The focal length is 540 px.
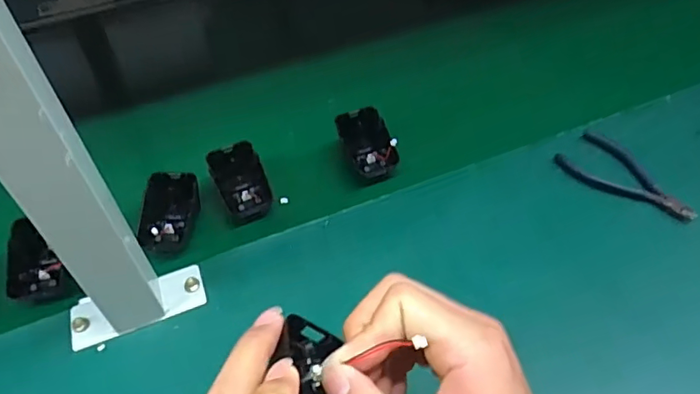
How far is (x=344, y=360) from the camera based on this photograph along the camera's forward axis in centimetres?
23.2

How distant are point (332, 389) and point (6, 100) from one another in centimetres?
20.5

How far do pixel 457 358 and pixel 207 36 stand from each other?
5.571ft

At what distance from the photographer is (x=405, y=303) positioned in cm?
23.2

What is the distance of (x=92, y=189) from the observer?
0.32 meters

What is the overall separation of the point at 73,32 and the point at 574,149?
0.71 metres

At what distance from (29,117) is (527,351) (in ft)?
1.98

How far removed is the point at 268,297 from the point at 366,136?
7.40 inches

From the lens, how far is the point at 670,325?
1.885 feet

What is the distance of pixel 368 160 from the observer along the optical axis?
52.0 centimetres

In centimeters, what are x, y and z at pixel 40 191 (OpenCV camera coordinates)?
(-17.2, -0.3, 30.0)

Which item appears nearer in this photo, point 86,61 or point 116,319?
point 116,319

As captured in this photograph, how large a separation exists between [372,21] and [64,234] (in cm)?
169.5

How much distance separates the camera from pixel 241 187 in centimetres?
50.6

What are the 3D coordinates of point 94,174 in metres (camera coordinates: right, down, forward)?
(-0.160, -0.014, 0.338)

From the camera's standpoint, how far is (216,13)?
5.630ft

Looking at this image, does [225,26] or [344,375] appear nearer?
[344,375]

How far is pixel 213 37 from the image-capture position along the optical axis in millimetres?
1743

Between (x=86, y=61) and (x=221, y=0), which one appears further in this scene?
(x=221, y=0)

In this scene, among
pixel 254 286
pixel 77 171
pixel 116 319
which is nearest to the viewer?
pixel 77 171

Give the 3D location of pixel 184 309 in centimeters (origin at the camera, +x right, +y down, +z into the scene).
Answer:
(-13.1, 8.9, 42.8)

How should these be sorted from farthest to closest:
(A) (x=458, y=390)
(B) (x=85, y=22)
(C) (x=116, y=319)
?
1. (B) (x=85, y=22)
2. (C) (x=116, y=319)
3. (A) (x=458, y=390)

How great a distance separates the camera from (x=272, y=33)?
5.973 feet
